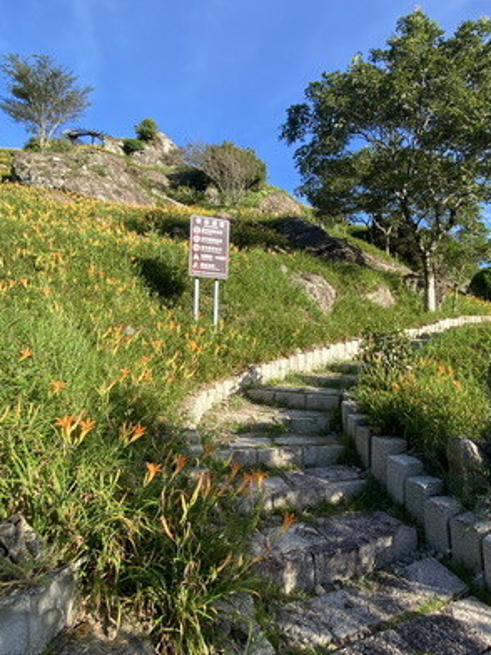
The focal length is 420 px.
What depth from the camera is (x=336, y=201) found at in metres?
11.9

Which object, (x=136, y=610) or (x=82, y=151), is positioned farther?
(x=82, y=151)

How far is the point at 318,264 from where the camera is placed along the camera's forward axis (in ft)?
34.9

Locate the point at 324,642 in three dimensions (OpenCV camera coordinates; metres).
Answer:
(0.45, 1.73, 2.45)

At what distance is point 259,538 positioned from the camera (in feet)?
9.44

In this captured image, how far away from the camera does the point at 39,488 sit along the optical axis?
2361mm

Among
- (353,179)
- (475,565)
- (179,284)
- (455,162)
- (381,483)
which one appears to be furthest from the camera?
(353,179)

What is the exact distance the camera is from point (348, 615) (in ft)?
8.57

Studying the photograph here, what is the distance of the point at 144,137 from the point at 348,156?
4085cm

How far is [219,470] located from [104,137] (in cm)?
4923

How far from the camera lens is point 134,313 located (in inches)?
224

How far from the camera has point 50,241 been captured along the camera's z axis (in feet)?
22.9

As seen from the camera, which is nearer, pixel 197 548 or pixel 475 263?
pixel 197 548

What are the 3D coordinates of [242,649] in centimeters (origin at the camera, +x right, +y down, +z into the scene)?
(0, 157, 221)

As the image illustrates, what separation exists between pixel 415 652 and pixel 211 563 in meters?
1.23

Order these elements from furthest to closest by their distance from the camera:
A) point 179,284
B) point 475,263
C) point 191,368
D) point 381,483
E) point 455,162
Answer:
point 475,263 > point 455,162 > point 179,284 > point 191,368 > point 381,483

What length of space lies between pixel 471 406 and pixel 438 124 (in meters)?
7.66

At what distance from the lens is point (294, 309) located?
794 cm

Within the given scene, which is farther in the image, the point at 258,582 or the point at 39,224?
the point at 39,224

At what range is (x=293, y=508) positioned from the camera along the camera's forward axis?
3.42m

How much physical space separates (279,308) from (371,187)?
18.6ft

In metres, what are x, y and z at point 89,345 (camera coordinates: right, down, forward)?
(-1.43, 0.13, 4.05)

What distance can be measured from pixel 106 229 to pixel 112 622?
766cm
